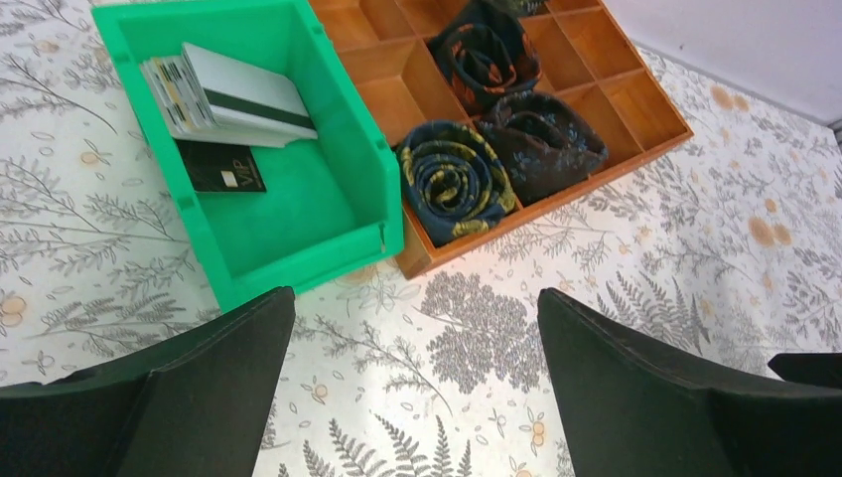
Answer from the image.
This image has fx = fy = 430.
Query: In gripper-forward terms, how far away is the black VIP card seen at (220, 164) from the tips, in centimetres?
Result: 13.9 cm
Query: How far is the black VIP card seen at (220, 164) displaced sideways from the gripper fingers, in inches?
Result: 5.2 in to the left
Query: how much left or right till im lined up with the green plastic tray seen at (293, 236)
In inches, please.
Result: 3.5 in to the left
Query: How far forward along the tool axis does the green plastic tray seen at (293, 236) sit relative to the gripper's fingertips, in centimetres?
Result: 11.4 cm
